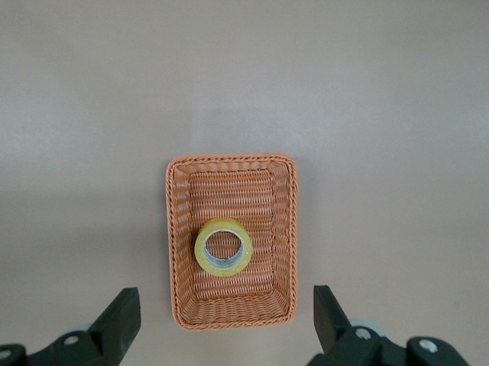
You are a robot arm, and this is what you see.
Input: Give me the fingertip distance to the tape. Give it in cm. Tell me briefly.
Output: 44.3 centimeters, roughly.
